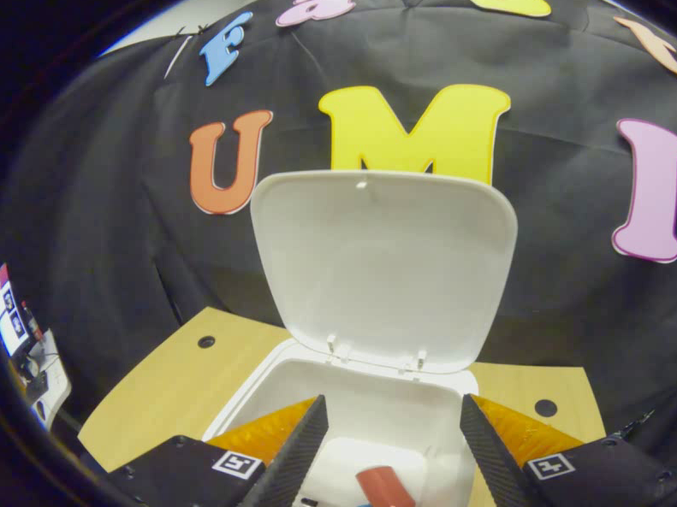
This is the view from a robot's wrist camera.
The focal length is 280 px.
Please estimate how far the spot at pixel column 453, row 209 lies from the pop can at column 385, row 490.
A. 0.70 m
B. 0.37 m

B

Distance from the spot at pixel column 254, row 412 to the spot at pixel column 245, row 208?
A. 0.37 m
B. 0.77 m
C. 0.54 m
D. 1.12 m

C

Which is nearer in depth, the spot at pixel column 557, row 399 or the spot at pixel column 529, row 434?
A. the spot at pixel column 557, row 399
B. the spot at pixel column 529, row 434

B

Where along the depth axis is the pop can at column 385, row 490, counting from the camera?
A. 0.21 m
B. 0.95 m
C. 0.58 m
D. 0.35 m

A

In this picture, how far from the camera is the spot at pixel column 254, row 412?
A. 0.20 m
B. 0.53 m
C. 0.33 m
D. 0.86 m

A

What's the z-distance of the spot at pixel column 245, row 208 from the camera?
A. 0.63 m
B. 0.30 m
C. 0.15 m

A

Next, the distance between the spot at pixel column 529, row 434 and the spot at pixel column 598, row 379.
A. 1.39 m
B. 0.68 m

B

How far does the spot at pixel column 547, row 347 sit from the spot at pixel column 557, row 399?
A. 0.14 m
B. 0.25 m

A

